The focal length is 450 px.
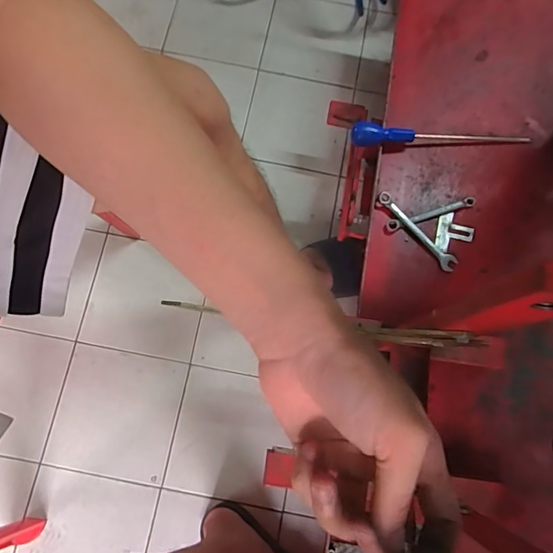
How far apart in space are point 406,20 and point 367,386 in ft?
2.364

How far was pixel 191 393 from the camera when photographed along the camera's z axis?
75.2 centimetres

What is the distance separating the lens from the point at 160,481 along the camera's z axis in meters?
0.718

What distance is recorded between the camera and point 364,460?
243 mm

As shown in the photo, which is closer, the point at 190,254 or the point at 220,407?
the point at 190,254

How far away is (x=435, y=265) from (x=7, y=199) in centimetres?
51.8

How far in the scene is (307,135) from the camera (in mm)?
859

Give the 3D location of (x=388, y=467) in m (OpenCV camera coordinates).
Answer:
(0.049, 0.084, 0.196)

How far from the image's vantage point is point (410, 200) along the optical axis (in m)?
0.655

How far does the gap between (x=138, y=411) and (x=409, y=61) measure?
714 millimetres

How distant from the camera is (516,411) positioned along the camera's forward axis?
57.1 centimetres

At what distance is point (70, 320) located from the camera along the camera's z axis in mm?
775

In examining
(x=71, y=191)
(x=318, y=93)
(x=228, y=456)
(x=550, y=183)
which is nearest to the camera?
(x=71, y=191)

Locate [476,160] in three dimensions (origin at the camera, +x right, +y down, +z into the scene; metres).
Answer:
(0.296, -0.171, 0.663)

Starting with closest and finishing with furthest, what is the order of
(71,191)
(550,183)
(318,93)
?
1. (71,191)
2. (550,183)
3. (318,93)

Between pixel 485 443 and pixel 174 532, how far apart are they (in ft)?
1.596

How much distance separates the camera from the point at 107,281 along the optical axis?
798 millimetres

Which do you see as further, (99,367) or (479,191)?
(99,367)

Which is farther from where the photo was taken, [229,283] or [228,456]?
[228,456]

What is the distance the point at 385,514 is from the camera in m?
0.200

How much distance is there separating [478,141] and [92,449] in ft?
2.543

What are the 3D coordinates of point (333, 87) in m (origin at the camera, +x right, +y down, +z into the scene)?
(0.113, -0.375, 0.890)

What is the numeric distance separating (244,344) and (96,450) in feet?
0.966
